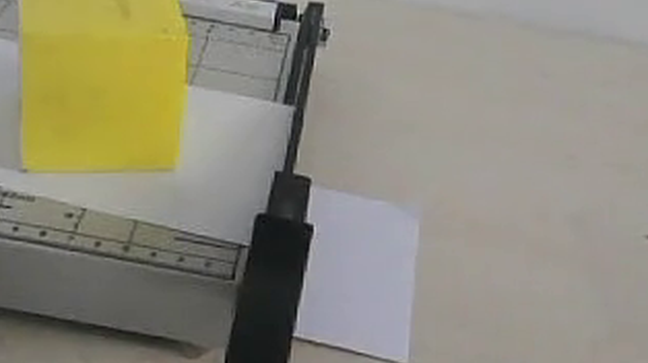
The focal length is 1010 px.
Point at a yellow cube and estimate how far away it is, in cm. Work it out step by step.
Pixel: (106, 40)
Opposite edges: (21, 67), (186, 67)
Size in pixels = 186 − 21 = 165 px
Actual size ≈ 5.7 cm
Depth = focal length × actual size ÷ size in pixels = 1010 × 5.7 ÷ 165 = 34.9 cm
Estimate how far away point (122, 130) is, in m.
0.376
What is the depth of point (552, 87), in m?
0.572
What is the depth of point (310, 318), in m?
0.389
